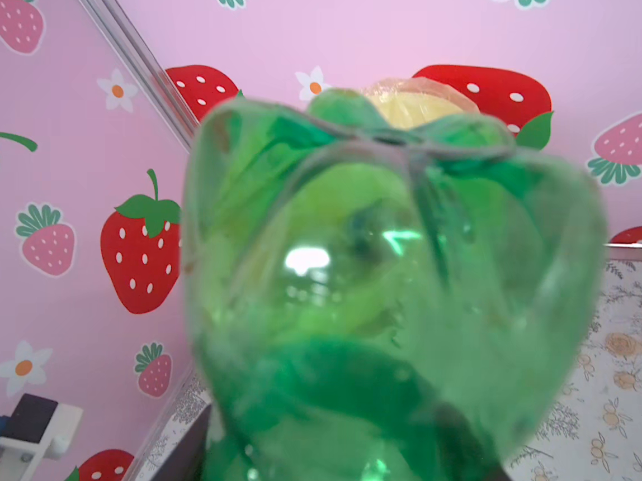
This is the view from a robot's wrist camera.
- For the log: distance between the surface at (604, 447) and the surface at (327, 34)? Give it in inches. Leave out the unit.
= 20.8
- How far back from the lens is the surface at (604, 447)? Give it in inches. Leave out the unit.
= 15.0
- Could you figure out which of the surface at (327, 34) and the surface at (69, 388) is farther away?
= surface at (69, 388)
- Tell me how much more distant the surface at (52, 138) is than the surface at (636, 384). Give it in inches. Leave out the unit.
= 5.1
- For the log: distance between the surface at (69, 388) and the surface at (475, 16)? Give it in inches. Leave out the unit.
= 27.7
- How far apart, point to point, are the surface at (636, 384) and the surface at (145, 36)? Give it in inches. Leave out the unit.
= 30.9
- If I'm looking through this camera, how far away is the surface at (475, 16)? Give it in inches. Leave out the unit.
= 15.3
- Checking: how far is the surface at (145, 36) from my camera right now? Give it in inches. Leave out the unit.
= 23.3
